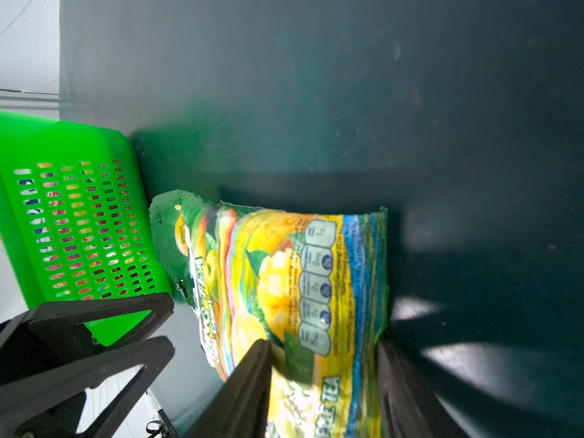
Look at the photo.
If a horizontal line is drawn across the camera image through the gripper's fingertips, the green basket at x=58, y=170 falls above it.
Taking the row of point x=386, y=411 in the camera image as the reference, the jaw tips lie above it.
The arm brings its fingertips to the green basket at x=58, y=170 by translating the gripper 21.4 cm left, 3.0 cm up and 13.2 cm forward.
